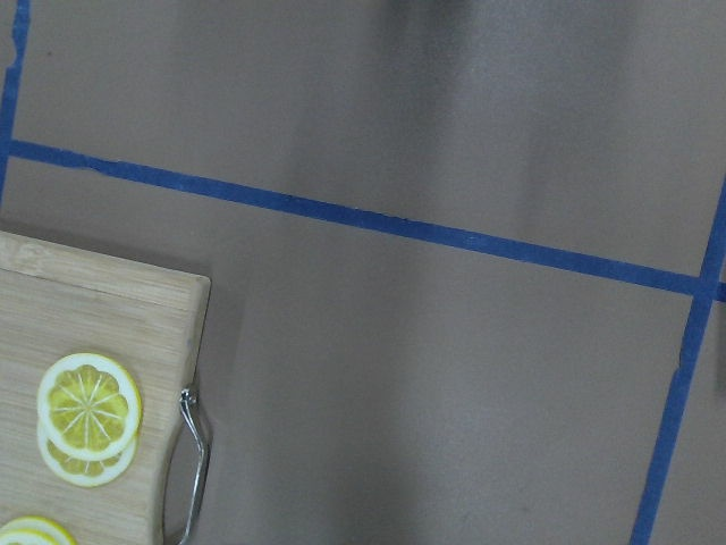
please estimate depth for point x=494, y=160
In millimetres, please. about 281mm
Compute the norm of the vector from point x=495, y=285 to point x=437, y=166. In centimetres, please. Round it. about 7cm
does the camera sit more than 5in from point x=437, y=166 yes
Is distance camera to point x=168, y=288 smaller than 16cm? no
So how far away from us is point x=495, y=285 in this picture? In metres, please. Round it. about 0.28m
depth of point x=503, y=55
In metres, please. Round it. about 0.28m
